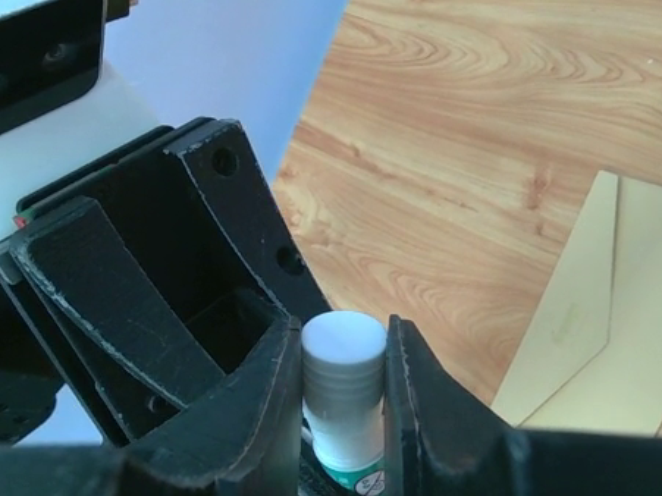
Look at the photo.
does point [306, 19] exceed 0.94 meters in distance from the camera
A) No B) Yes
A) No
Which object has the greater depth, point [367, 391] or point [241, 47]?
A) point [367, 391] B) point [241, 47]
B) point [241, 47]
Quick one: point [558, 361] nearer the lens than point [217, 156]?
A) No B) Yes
A) No
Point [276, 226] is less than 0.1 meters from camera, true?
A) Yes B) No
B) No
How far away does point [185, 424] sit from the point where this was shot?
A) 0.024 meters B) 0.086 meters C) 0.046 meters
B) 0.086 meters
